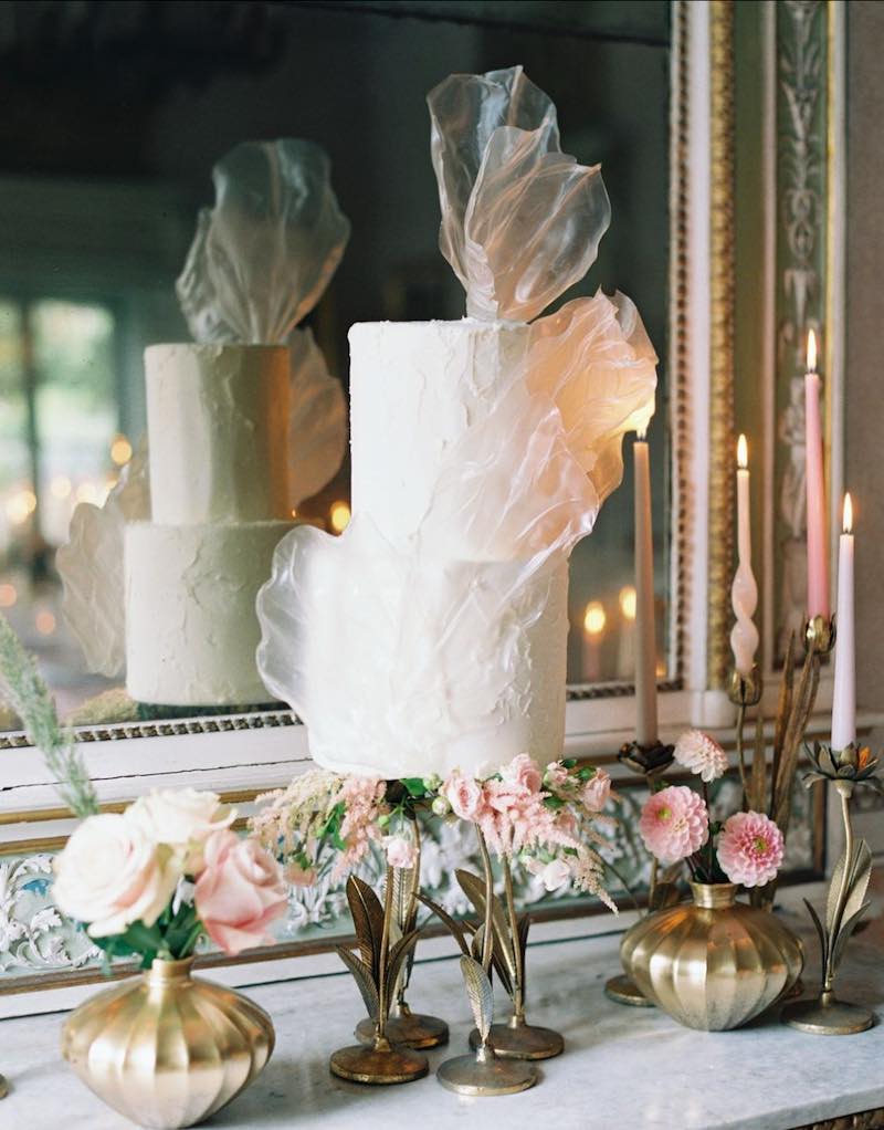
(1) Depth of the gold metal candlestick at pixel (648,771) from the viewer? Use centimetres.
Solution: About 199.1 cm
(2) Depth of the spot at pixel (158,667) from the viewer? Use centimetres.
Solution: About 198.7 cm
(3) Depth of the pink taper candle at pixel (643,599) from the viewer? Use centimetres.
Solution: About 199.0 cm
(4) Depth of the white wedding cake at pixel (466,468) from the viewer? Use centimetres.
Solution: About 176.0 cm
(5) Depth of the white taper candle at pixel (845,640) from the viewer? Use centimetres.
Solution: About 192.3 cm
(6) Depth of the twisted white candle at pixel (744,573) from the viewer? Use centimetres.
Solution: About 200.5 cm
